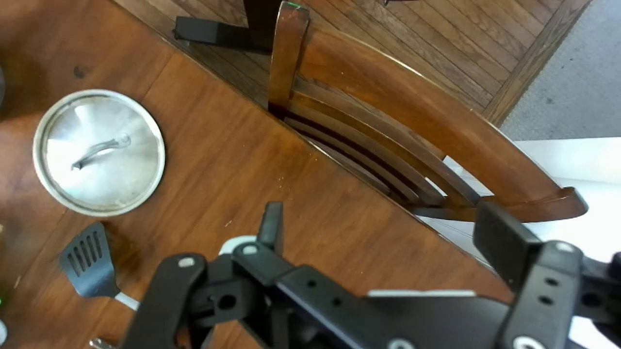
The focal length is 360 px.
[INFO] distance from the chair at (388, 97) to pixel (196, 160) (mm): 312
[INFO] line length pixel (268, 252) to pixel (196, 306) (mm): 26
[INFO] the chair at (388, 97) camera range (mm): 439
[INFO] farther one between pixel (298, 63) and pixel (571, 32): pixel (571, 32)
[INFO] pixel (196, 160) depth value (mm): 562
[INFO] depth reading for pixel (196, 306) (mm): 100
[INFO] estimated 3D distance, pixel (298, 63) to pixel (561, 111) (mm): 1492
